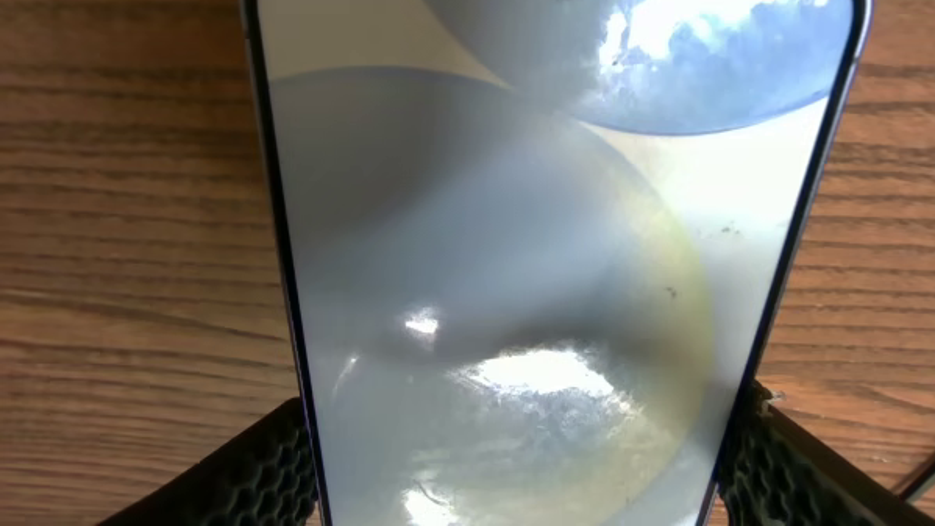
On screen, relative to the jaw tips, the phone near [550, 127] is higher.
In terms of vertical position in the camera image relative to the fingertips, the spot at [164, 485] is further down.
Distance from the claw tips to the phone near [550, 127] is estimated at 57 millimeters.
